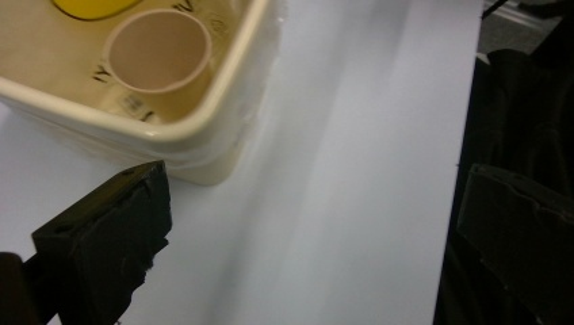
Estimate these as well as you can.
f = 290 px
<question>which one is more distant point (215, 84) or point (413, 256)
A. point (413, 256) B. point (215, 84)</question>
<answer>A</answer>
<question>Tell me the distance from the viewpoint to point (136, 259).
A. 4 cm B. 7 cm</question>
<answer>B</answer>
<question>Pick the farther one: point (268, 155) or point (202, 80).
A. point (268, 155) B. point (202, 80)</question>
<answer>A</answer>
<question>is point (511, 206) closer than 20 cm to the camera
A. Yes B. No</question>
<answer>A</answer>
